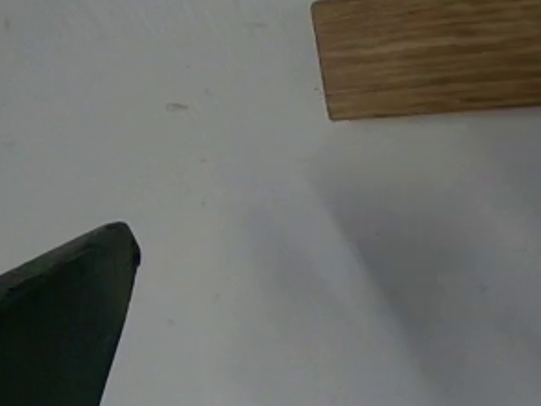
How far does the point at (78, 104) lie from the point of view of this shot? Reply in plain English. Measured from the camera, the point at (78, 104) is 223 millimetres away.
the depth at the point at (516, 207)? Reply in plain English. Looking through the camera, the point at (516, 207) is about 182 millimetres away.
Roughly how far is the point at (364, 59) from the point at (6, 78) in the actual scene? Reply in plain English. The straight-line distance between the point at (364, 59) and the point at (6, 78) is 118 millimetres.
What is the direct line distance between the point at (56, 56) and the point at (447, 176)? Reply in plain English. The real-world distance between the point at (56, 56) and the point at (447, 176) is approximately 119 millimetres.
I need the actual distance from the point at (497, 102) to the point at (516, 207), not the on-screen one. Reply in plain English. The direct distance between the point at (497, 102) and the point at (516, 207) works out to 34 millimetres.
Quick one: depth of the point at (447, 176)? Reply in plain English. The distance from the camera to the point at (447, 176) is 186 millimetres.
I want to know how far the point at (6, 78) is from the camera. Reply in plain English. In camera coordinates, the point at (6, 78) has a depth of 229 millimetres.
